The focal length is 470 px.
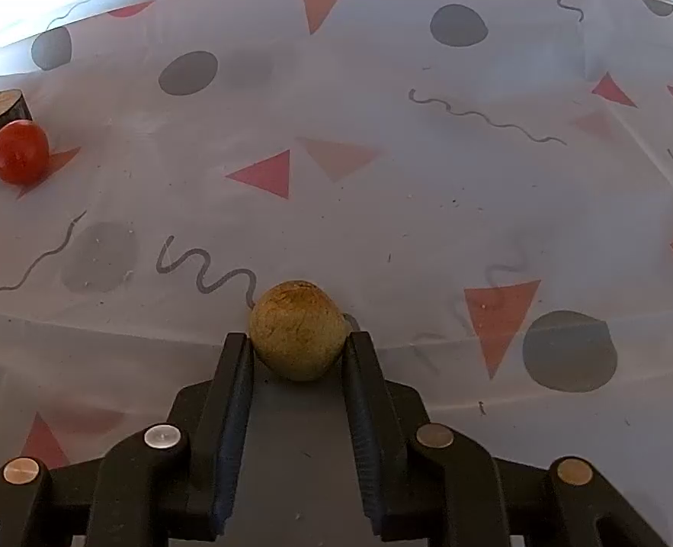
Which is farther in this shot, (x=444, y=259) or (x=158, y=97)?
(x=158, y=97)

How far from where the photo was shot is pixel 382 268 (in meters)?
0.14

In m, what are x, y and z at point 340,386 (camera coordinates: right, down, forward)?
(0.001, 0.030, 0.121)

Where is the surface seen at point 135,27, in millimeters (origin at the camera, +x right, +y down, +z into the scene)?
(-109, -133, 213)

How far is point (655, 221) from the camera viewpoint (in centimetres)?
15.0

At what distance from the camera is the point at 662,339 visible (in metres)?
0.12

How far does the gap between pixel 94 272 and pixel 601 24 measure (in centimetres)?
27.2

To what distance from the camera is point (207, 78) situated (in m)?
0.20

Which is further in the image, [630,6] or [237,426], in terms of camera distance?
[630,6]

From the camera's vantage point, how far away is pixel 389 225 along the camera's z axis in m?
0.15

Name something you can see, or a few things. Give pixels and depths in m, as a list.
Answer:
- patterned tablecloth (459, 162): 0.169 m
- tan round fruit (299, 331): 0.113 m

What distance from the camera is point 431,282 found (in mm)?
140

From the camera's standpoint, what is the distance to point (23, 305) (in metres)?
0.13

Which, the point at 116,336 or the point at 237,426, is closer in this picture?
the point at 237,426

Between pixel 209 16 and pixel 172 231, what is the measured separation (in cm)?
13.4

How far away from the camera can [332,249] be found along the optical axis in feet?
0.48

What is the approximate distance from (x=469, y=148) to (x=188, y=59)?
0.14m

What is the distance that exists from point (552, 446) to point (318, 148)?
13.2 cm
